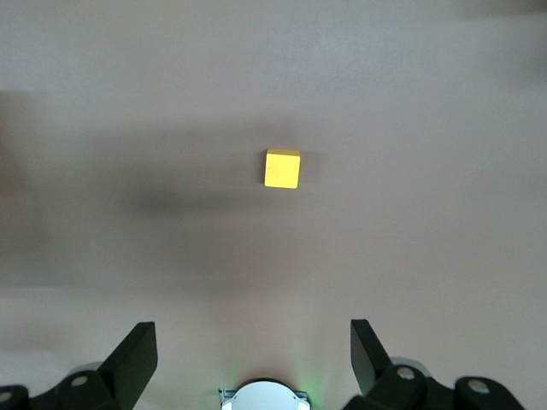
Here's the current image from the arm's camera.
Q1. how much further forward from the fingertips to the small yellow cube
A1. 32.7 cm

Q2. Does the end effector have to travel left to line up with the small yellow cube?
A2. no

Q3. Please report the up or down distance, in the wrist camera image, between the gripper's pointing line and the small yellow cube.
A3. up: 8.7 cm

